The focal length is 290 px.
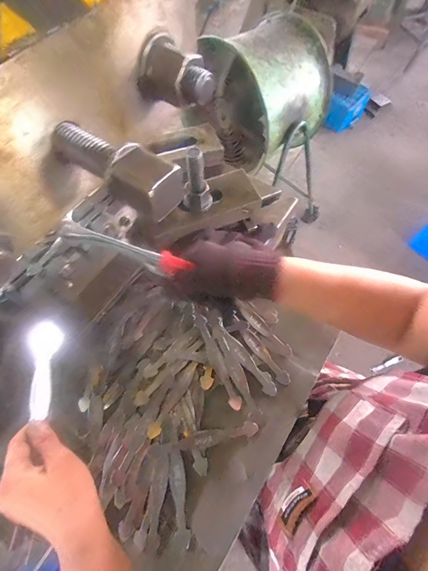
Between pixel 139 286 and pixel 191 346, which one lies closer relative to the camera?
pixel 191 346

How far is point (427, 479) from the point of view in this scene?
19.3 centimetres

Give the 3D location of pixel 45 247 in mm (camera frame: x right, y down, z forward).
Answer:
(-245, -55, 433)

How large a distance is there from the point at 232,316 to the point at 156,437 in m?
0.204

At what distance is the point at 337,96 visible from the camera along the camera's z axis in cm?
183.0

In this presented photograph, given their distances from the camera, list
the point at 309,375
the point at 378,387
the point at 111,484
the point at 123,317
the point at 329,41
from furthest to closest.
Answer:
the point at 329,41 > the point at 123,317 > the point at 309,375 > the point at 111,484 > the point at 378,387

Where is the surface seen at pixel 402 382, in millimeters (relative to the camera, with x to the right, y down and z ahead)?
(177, 91, 270)

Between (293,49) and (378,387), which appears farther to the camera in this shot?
(293,49)

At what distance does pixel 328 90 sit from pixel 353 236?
79.5cm

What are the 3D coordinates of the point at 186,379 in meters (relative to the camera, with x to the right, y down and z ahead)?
(-0.040, 0.137, 0.428)

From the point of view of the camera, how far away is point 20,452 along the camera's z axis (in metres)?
0.288

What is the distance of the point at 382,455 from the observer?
0.739ft

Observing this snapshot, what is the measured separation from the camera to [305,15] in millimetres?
1637

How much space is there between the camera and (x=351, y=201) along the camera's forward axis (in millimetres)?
1541

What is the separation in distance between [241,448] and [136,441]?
14.2cm

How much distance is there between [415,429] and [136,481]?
330mm

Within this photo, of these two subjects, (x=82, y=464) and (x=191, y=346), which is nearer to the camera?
(x=82, y=464)

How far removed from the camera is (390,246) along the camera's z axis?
1570 millimetres

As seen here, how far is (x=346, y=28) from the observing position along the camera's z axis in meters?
1.692

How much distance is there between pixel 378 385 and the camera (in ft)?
0.956

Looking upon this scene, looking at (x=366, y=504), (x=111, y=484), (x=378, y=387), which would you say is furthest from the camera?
(x=111, y=484)

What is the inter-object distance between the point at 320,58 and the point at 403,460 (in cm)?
119.6

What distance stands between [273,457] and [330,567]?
7.45 inches
